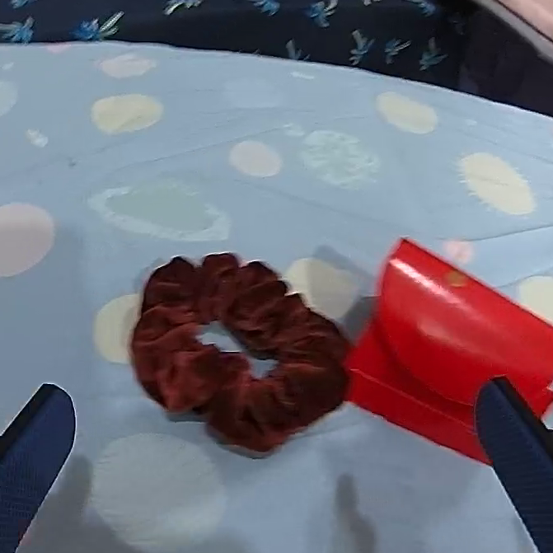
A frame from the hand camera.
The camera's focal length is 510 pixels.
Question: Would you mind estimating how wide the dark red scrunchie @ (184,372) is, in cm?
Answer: 8.5 centimetres.

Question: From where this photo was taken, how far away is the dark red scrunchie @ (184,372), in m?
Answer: 0.171 metres.

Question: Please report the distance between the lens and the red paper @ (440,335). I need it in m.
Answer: 0.186 metres.

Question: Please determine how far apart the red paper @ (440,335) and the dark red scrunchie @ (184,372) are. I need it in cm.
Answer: 9.8 centimetres.

